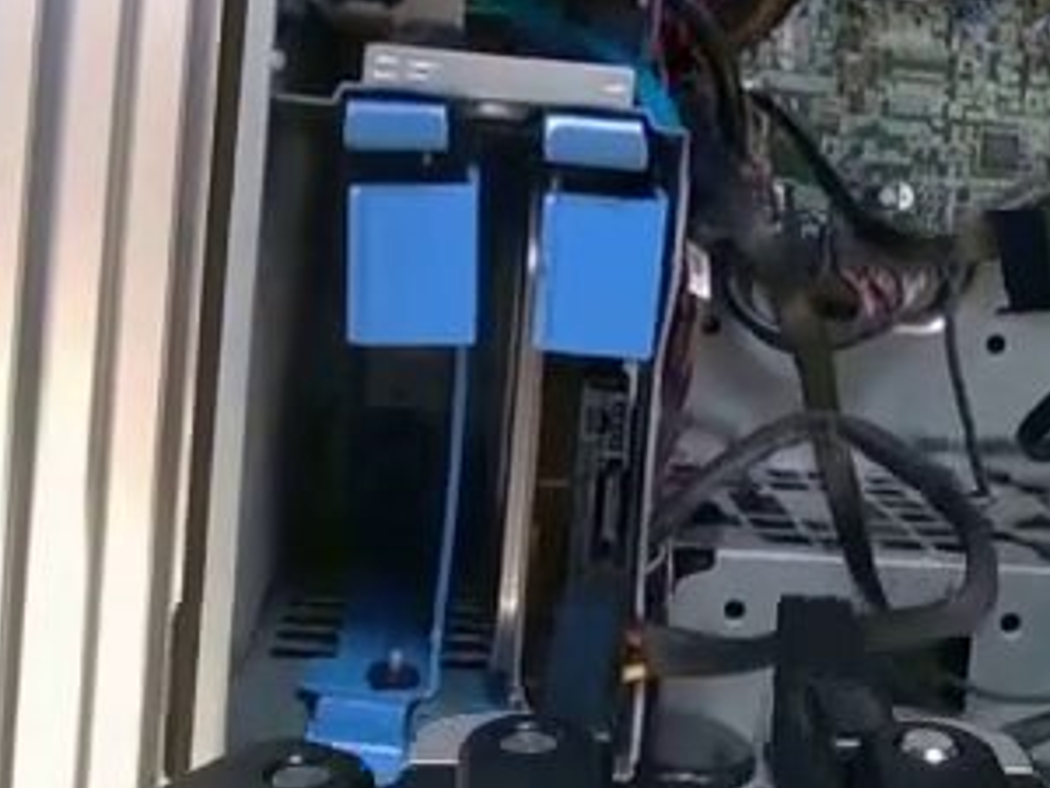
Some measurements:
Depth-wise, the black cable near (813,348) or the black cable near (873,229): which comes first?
the black cable near (813,348)
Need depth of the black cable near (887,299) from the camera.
36.5 cm
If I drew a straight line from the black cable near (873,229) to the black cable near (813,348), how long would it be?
10.9 cm
